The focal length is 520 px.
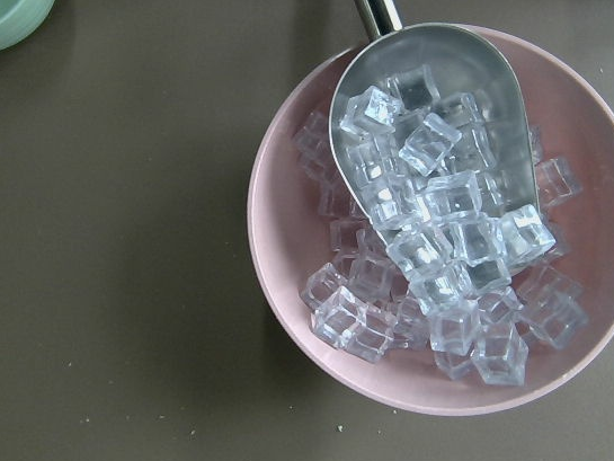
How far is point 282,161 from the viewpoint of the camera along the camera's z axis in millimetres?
295

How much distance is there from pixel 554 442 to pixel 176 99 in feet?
1.133

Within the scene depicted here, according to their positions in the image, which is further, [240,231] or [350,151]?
[240,231]

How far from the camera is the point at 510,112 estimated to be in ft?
0.863

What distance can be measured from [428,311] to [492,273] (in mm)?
39

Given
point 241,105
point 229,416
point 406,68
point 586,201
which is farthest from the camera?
point 241,105

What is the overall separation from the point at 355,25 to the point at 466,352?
0.791 feet

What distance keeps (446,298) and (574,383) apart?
0.138 meters

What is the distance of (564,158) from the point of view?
30.1 centimetres

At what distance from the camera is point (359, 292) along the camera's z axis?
11.86 inches

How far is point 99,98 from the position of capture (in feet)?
1.252

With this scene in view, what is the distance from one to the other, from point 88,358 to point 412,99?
10.80 inches

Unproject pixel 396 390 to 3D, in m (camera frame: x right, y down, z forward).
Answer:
(0.046, 0.082, 0.271)

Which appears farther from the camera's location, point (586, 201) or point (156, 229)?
point (156, 229)

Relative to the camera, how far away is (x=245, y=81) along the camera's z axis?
0.376 meters

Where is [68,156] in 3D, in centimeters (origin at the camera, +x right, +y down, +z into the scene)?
(-17.4, -5.4, 37.8)

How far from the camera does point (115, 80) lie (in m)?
0.382

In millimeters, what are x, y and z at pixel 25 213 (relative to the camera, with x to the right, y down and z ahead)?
(-203, -12, 376)

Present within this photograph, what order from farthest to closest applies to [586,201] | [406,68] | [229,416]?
[229,416] → [586,201] → [406,68]

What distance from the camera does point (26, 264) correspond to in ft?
1.219

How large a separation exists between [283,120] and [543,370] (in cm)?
18.2

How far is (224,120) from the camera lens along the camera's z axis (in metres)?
0.374
